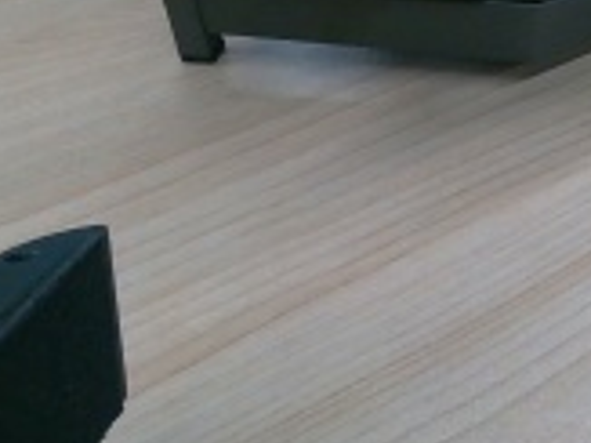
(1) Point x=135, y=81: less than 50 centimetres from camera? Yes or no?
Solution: Yes.
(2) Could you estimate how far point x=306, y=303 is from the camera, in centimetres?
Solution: It's about 18.1 centimetres away.
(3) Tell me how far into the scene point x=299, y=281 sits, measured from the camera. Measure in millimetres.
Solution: Approximately 186 millimetres.
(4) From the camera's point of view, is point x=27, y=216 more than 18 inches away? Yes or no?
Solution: No.
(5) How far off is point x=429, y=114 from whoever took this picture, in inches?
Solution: 8.9 inches.
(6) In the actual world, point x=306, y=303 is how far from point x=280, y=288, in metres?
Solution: That's roughly 0.008 metres.
